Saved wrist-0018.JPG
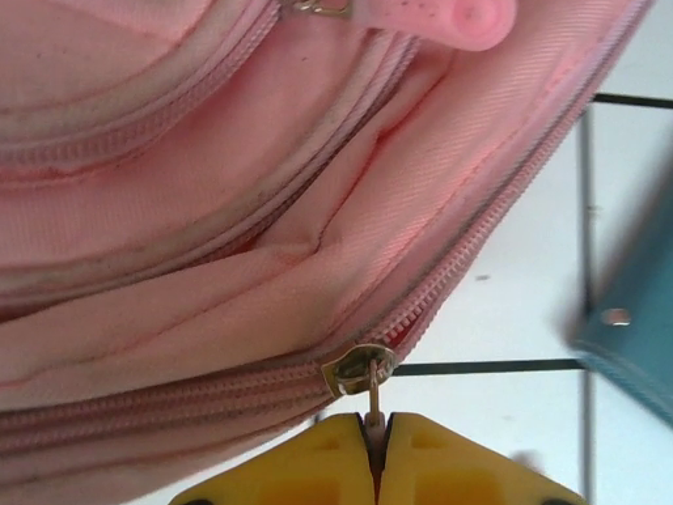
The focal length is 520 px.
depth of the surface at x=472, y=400 177 mm
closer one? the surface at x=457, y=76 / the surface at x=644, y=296 the surface at x=457, y=76
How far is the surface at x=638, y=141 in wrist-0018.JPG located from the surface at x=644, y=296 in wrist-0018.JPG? 60 mm
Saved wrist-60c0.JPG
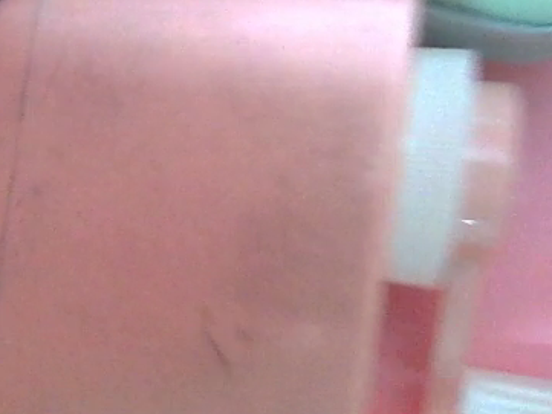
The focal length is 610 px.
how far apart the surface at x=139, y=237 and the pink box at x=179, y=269 7 mm
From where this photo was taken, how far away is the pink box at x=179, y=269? 76 mm
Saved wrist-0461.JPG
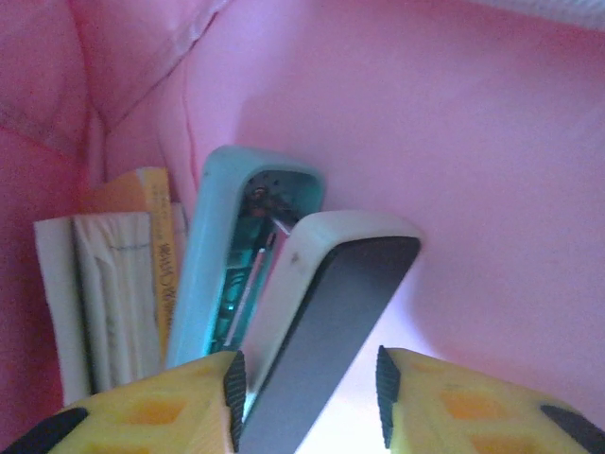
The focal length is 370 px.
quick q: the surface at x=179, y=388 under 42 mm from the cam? no
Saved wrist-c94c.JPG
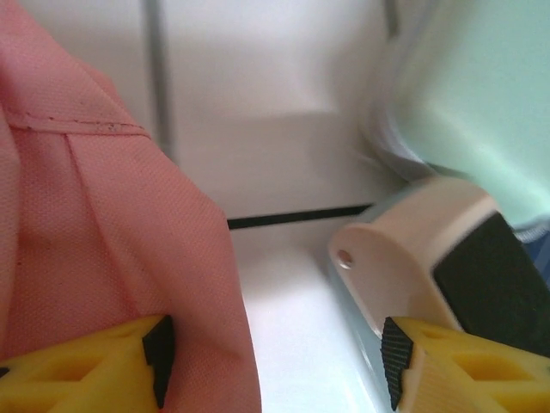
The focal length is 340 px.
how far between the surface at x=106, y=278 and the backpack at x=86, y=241 11 mm
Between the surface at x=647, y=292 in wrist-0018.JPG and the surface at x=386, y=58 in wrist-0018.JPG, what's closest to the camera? the surface at x=386, y=58 in wrist-0018.JPG
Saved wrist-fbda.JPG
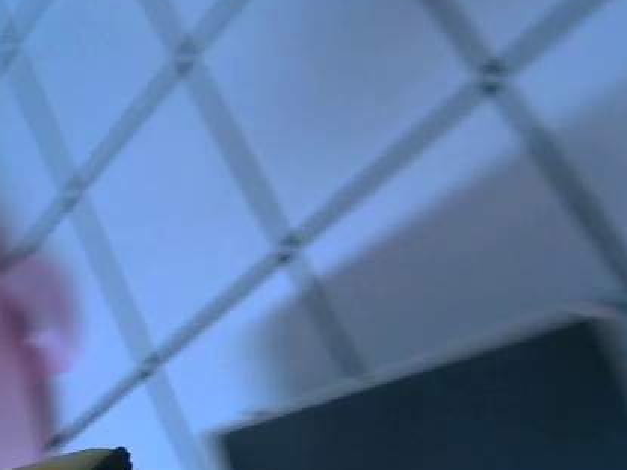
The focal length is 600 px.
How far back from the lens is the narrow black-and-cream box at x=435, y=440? 137 mm
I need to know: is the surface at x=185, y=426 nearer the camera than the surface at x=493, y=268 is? no
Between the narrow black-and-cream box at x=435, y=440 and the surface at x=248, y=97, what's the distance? 163 mm
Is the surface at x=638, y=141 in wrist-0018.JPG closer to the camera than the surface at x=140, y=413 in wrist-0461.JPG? no
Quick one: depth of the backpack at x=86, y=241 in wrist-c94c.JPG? 85 mm
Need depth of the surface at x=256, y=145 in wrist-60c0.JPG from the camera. 76 mm
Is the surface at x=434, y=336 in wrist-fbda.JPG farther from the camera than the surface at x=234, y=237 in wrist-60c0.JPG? yes
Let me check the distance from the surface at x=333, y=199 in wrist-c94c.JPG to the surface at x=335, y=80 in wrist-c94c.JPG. 48 mm
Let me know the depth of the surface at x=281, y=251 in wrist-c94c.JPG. 125 mm
